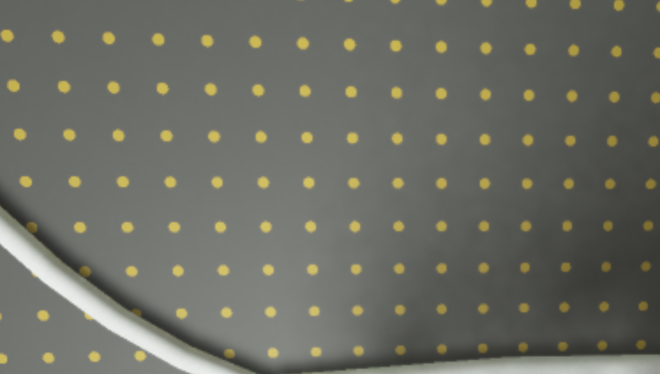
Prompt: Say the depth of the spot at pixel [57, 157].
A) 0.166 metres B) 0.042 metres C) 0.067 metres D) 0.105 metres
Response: A

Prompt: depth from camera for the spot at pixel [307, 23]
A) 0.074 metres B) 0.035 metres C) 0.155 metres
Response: C

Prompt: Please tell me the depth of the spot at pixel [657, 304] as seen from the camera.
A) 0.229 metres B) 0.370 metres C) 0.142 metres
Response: C

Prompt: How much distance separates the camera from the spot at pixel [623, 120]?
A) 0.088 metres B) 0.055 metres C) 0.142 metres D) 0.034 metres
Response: C

